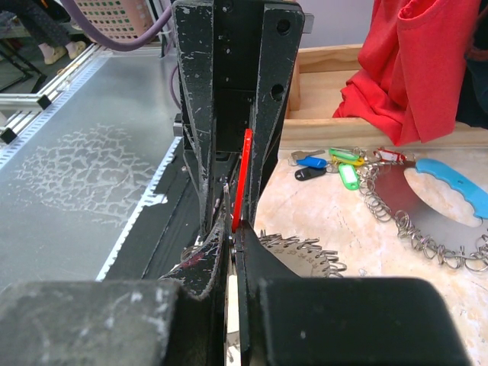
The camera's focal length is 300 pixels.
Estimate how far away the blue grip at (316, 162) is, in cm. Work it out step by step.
Physical size ≈ 4.0 cm
Endpoints: (300, 159), (325, 165)
Size in the image = √((325 − 300)² + (165 − 159)²) = 26 px
Distance = focal length × physical size / size in the image = 300 × 4.0 / 26 = 46.2 cm
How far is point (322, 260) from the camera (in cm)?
36.4
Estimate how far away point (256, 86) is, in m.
0.180
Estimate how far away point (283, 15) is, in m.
0.151
